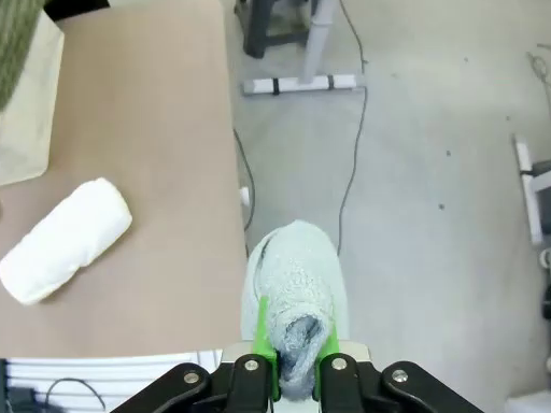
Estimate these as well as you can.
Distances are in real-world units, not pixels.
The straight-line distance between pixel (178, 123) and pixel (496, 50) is 72.2 in.
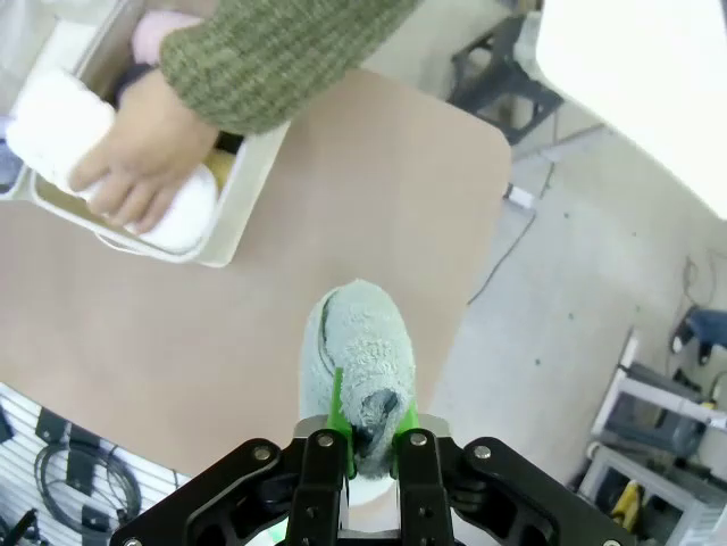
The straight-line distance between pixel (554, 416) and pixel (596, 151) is 46.1 in.
